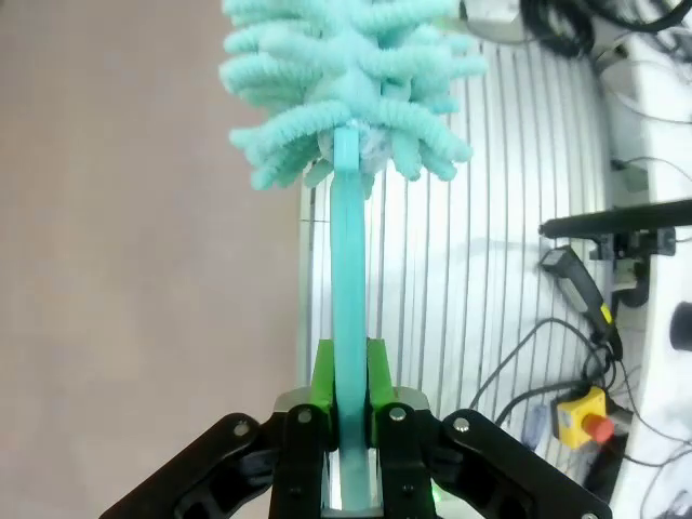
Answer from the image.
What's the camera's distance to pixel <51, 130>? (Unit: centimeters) I'd say 30 cm.
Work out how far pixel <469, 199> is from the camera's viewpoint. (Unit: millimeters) It's roughly 393 mm from the lens.
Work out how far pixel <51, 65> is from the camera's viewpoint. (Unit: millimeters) The depth is 295 mm.
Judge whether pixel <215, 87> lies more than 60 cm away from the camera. No.
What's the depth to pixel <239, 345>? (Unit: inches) Depth: 13 in.
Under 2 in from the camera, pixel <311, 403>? No.
